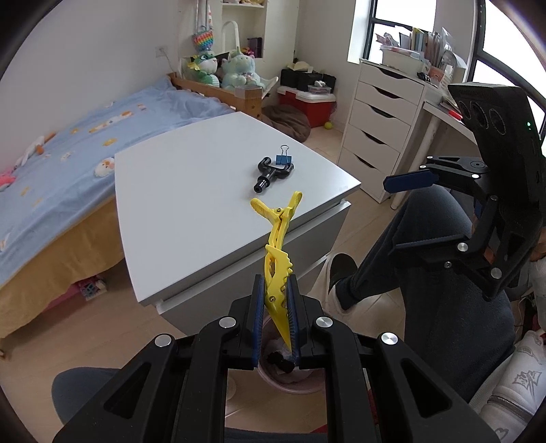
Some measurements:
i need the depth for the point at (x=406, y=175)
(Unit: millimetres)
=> About 173 mm
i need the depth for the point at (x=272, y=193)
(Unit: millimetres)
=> About 280 mm
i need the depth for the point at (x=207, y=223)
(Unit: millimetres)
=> About 238 mm
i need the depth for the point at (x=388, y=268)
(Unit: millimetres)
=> About 377 mm
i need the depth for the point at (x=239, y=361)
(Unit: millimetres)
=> About 65 mm
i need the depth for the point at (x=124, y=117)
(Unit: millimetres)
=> About 761 mm
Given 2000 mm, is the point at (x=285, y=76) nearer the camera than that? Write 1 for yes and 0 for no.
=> 1
